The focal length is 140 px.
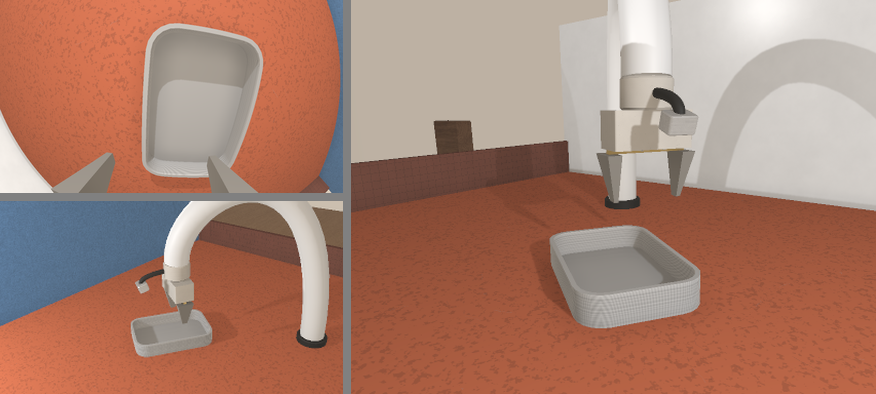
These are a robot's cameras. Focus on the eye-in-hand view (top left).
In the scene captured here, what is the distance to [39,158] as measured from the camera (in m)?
0.28

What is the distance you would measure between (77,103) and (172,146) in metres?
0.20

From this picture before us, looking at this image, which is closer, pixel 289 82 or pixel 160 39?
pixel 160 39

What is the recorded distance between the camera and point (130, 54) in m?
0.20

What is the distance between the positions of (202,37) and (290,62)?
0.641ft

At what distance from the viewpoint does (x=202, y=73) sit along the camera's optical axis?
0.680 ft

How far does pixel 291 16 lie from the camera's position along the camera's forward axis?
174 mm

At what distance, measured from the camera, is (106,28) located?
0.19 m

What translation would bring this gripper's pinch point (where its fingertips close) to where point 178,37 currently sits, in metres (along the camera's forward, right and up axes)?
(0.069, 0.021, 0.149)

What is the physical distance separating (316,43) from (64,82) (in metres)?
0.57

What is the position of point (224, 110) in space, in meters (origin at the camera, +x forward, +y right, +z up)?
(0.226, 0.091, -0.024)

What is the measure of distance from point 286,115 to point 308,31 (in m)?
0.21

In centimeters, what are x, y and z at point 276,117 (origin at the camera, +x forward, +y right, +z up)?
(23.7, 22.7, -4.6)

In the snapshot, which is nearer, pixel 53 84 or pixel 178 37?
pixel 178 37

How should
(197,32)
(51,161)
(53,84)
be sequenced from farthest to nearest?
(51,161) → (53,84) → (197,32)

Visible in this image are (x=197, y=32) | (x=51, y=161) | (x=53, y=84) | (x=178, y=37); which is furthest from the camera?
(x=51, y=161)

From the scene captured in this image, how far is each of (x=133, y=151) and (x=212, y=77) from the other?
0.20 meters

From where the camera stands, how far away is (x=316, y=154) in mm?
296

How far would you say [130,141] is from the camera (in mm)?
246

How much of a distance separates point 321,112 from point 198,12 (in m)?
0.45

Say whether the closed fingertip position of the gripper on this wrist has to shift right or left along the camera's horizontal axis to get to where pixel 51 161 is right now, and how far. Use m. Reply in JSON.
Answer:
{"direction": "left", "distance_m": 0.355}

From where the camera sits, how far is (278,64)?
0.670 feet

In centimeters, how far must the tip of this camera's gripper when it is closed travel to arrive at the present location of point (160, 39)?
16.2

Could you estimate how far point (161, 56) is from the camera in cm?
19.9

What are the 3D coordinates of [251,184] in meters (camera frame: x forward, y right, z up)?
(0.302, 0.233, -0.259)
